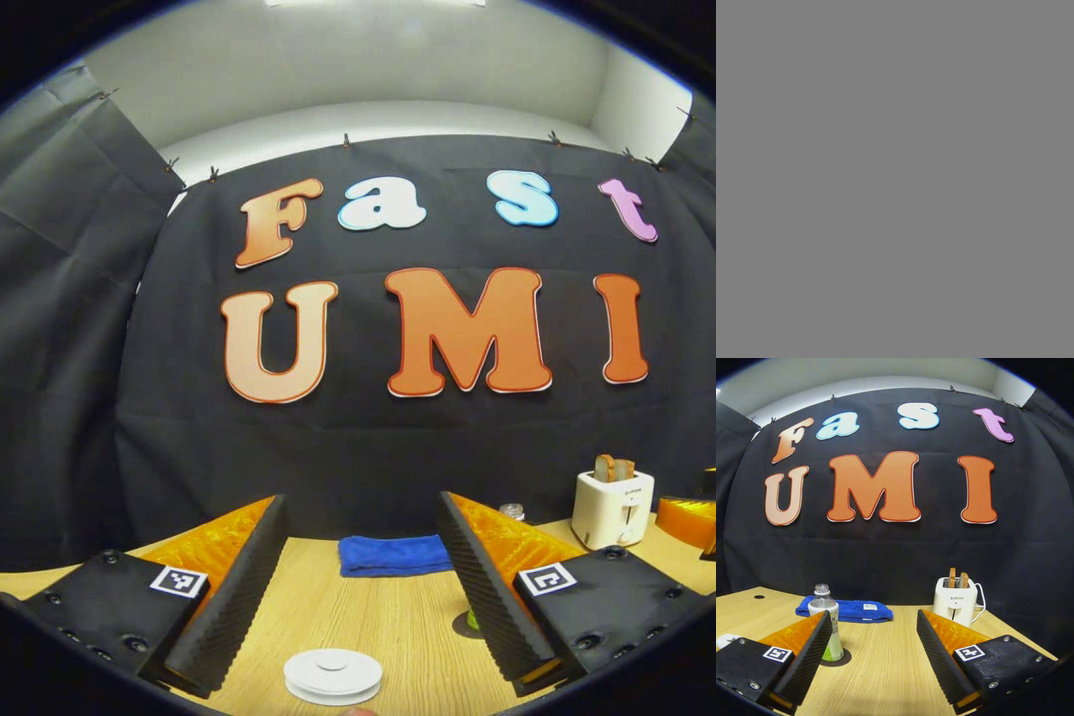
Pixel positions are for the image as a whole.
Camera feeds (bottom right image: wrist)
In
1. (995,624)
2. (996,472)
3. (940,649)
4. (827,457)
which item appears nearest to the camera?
(940,649)

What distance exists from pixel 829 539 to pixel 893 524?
11.47 inches

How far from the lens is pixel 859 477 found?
67.8cm

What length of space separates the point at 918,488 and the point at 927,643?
627 millimetres

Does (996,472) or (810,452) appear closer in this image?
(996,472)

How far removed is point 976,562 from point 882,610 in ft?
1.391

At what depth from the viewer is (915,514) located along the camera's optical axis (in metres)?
0.643

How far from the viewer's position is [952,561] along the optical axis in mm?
633

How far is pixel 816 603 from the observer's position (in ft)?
0.894

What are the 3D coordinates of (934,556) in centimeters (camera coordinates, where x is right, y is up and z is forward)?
(15.4, -8.4, 64.5)

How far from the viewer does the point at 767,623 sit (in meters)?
0.387

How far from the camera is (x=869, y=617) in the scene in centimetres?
53.6

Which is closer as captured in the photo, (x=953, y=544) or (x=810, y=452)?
(x=953, y=544)

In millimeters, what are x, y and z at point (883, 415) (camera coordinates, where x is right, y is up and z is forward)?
(-34, 780, 713)

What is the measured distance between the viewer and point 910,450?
0.664 meters

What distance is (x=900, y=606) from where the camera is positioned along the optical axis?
690 mm

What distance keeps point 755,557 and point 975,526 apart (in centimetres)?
116.9
